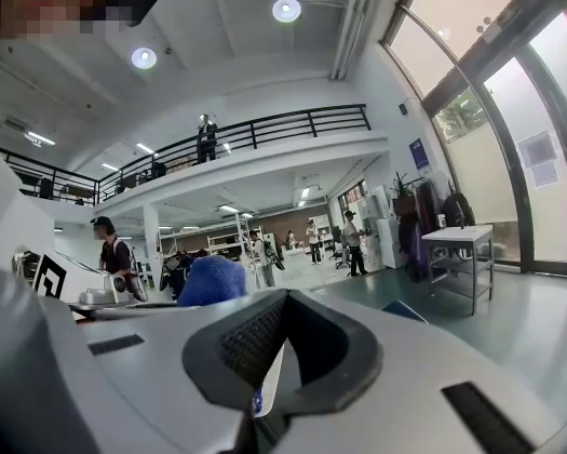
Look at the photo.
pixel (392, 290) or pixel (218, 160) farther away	pixel (218, 160)
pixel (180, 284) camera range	2.27 m
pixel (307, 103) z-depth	3.12 m
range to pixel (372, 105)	2.71 m
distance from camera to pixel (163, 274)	2.16 m
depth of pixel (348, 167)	4.26 m
